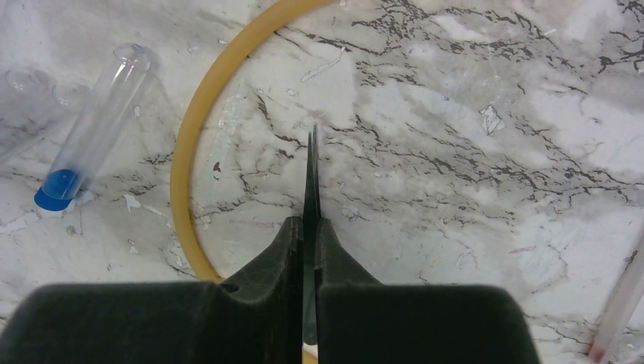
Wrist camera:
1. Measured from the camera, is point (134,346) farther than point (382,61)? (Y/N)
N
2. distance from camera to point (310,126)? In centimetres, please. A rough figure will do.
13 cm
3. how about point (254,240), is it farther than 28 cm from the camera
(Y/N)
N
4. How far does point (467,183) lie from the point of view of this shot? In centimetres, please. A rough figure will do.
14 cm
